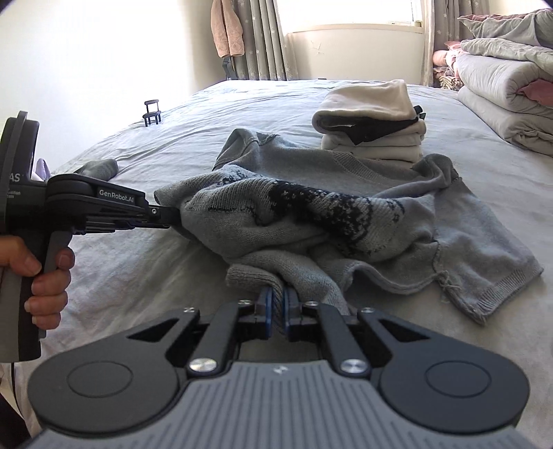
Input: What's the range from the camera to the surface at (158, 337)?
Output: 7.3 cm
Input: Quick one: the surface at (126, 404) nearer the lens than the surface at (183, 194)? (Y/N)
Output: Y
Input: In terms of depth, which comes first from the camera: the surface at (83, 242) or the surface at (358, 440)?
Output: The surface at (358, 440)
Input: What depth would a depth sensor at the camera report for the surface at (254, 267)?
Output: 16.1 cm
